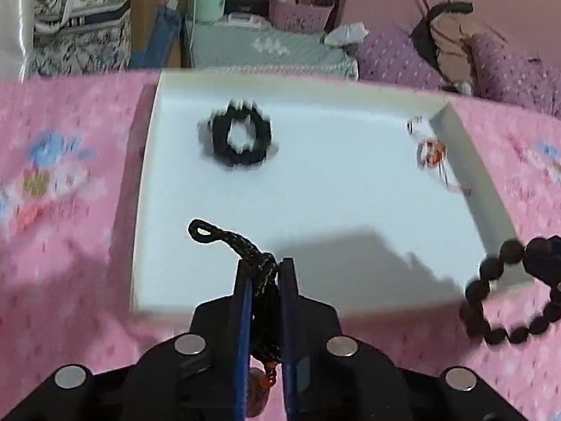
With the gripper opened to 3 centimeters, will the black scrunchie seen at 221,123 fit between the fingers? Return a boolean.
False
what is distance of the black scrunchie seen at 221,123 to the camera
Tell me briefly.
I'd say 34.3 centimeters.
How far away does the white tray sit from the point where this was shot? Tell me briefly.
Maybe 31.8 centimeters.
